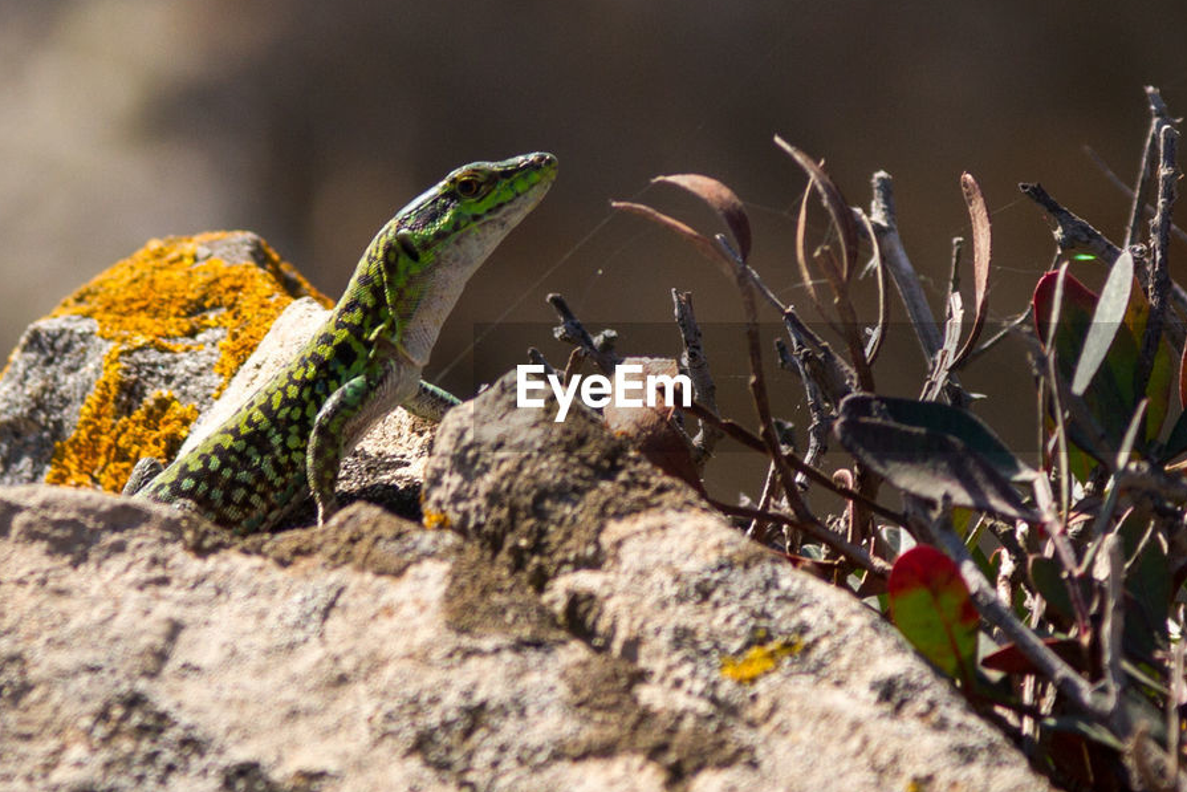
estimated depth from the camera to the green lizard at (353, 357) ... 28cm.
